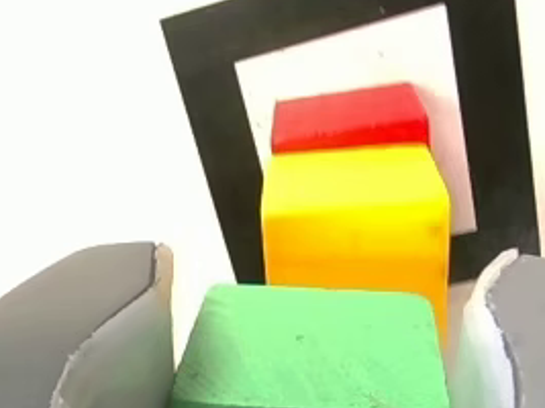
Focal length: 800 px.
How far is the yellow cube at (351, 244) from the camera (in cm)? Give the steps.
Real size ≈ 4.0 cm
Opposite edges: (264, 244), (448, 244)
Size in pixels = 448 - 264 = 184 px
Depth = focal length · real size / size in pixels = 800 · 4.0 / 184 = 17.4 cm
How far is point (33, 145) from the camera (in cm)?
26.0
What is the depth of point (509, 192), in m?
0.245
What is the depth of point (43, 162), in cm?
26.3
